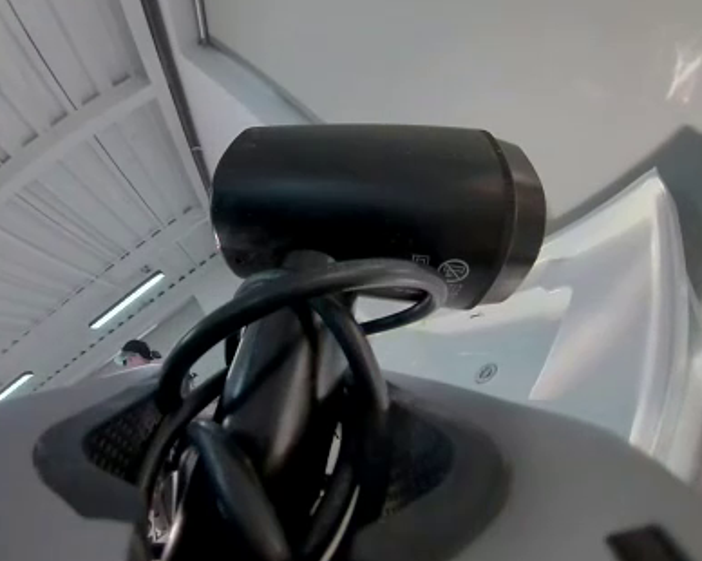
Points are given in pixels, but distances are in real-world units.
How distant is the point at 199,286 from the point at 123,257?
71.70 inches

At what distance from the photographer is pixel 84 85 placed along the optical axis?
0.763 meters

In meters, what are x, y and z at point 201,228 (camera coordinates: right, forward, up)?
(-1.883, 3.062, 0.621)

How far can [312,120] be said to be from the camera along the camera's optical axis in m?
0.997

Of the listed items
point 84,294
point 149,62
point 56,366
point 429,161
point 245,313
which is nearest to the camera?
point 245,313

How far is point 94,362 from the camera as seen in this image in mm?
2891

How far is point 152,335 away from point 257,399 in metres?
4.949

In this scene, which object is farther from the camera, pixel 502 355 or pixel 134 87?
pixel 134 87

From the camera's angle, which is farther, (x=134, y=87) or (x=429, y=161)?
(x=134, y=87)

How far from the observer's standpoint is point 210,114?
1222mm

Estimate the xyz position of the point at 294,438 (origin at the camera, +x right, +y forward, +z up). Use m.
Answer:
(-0.016, 0.088, -0.054)

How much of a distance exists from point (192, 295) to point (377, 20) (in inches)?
172.92

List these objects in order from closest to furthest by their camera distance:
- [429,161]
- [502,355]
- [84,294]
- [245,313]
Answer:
[245,313] → [429,161] → [502,355] → [84,294]

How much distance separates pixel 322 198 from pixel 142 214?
2714mm

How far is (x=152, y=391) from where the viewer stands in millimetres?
73

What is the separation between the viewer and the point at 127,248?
2.135 meters

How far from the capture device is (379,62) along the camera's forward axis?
637mm

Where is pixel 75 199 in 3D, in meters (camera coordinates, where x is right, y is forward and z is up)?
(-1.944, 1.236, 0.505)

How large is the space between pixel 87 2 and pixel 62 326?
3.266 meters

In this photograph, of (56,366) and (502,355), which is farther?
(56,366)

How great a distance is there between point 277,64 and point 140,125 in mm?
1223

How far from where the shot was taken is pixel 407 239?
0.352 ft

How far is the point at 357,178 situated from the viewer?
9.5 centimetres
